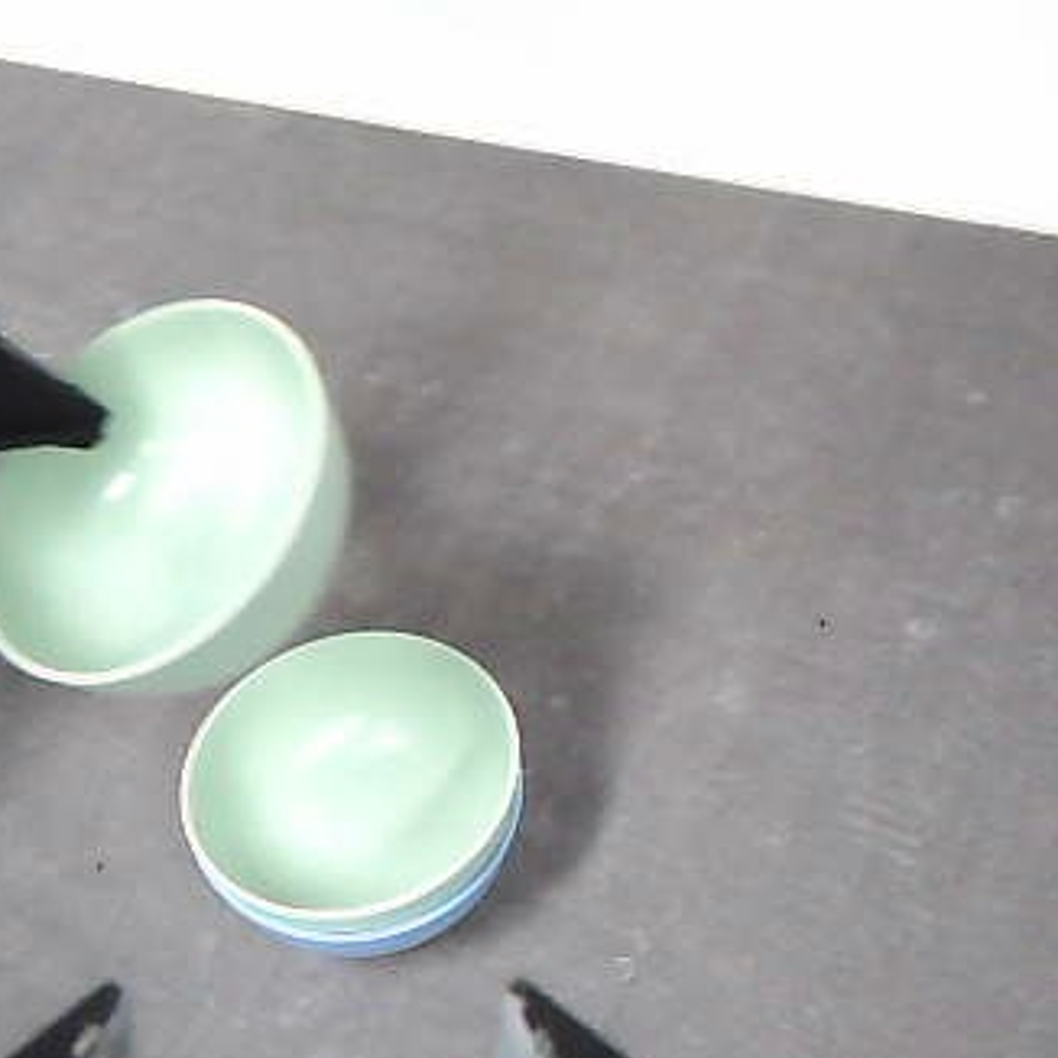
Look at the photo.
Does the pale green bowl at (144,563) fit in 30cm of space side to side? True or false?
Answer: true
